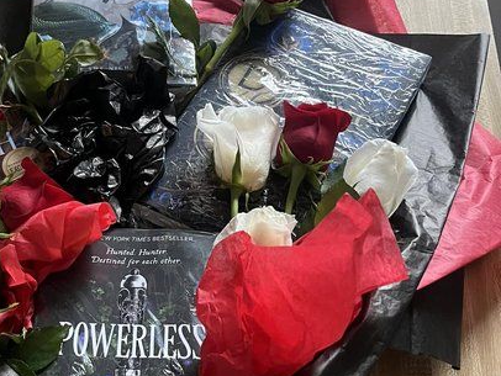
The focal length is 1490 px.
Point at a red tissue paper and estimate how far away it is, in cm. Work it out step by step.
Pixel: (288, 298)
Edges: (201, 375), (384, 215)
Apparent size = sqrt((384 - 201)^2 + (375 - 215)^2) = 243 px
Real size ≈ 18.0 cm
Distance from the camera = focal length * real size / apparent size = 1490 * 18.0 / 243 = 110.4 cm
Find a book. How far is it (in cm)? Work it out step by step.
Pixel: (273, 83)
Edges: (137, 211), (394, 43)
Apparent size = sqrt((394 - 137)^2 + (211 - 43)^2) = 307 px
Real size ≈ 27.6 cm
Distance from the camera = focal length * real size / apparent size = 1490 * 27.6 / 307 = 134.0 cm
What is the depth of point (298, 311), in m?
1.10
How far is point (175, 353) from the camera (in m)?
1.19
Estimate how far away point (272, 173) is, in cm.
128.5
